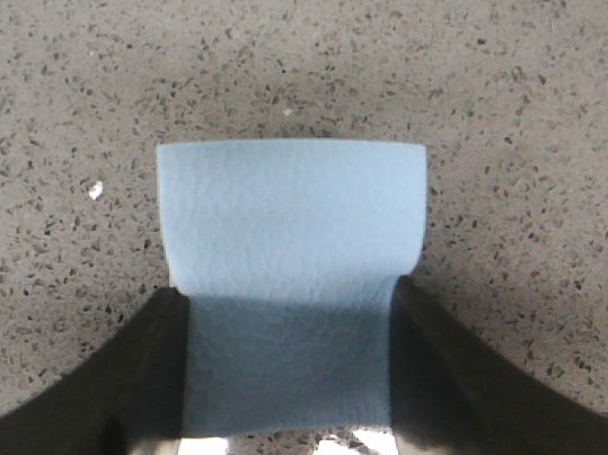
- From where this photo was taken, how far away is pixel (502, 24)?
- The depth is 19.3cm.
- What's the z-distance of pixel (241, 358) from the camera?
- It's 11.4cm away.
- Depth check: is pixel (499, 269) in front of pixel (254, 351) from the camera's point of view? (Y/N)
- N
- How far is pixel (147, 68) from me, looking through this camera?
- Close to 18.4cm.
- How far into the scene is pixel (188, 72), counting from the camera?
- 18.5cm, roughly.
